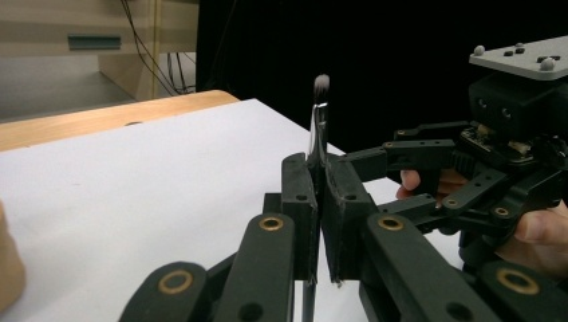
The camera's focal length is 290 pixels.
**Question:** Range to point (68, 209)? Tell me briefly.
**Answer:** I'd estimate 289 mm.

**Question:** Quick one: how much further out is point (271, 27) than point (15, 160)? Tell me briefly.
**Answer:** Point (271, 27) is 996 mm farther back.

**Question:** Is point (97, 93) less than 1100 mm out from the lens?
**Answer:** No

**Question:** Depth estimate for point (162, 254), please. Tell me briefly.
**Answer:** That's 276 mm.

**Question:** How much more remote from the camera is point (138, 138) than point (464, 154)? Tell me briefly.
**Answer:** By about 208 mm.

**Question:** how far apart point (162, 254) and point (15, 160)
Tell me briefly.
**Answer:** Around 209 mm, point to point.

